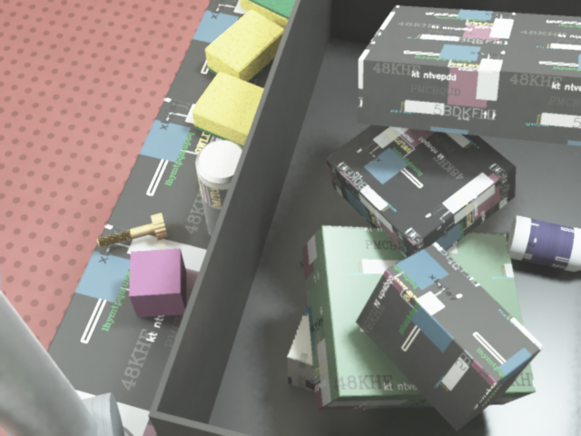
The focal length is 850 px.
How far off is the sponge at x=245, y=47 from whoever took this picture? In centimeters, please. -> 105.2 centimetres
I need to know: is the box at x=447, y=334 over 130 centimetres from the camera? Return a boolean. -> False
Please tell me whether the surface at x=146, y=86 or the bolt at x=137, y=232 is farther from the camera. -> The surface at x=146, y=86
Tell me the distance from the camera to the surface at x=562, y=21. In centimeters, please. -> 80.3 centimetres
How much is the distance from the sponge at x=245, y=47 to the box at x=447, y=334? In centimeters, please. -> 53.1 centimetres
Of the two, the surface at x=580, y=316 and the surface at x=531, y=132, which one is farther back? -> The surface at x=580, y=316
